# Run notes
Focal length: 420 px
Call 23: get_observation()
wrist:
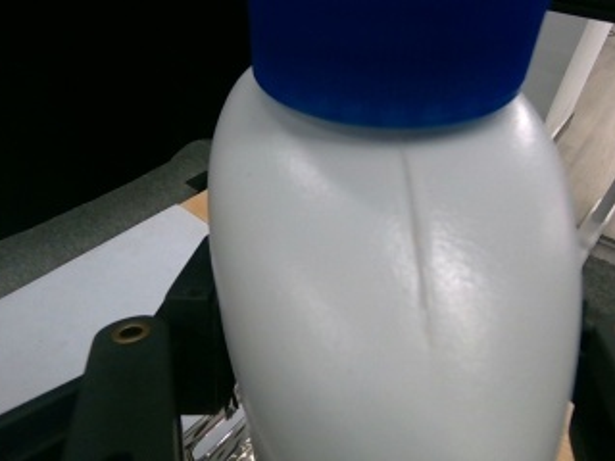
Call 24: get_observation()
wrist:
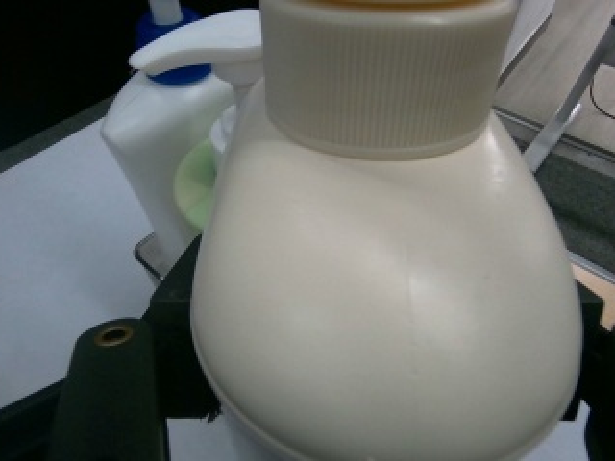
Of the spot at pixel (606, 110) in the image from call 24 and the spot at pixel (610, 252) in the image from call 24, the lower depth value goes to the spot at pixel (610, 252) in the image from call 24.
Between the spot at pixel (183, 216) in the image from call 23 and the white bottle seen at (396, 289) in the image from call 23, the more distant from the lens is the spot at pixel (183, 216) in the image from call 23.
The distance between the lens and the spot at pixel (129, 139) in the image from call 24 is 21.2 centimeters.
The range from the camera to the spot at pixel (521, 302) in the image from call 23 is 6.3 centimeters.
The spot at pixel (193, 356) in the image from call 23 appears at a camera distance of 7.7 centimeters.
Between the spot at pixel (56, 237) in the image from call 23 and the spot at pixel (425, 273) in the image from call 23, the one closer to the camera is the spot at pixel (425, 273) in the image from call 23.
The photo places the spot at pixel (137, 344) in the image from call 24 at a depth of 6.9 centimeters.
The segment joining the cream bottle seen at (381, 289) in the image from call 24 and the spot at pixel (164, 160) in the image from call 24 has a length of 19.2 centimeters.
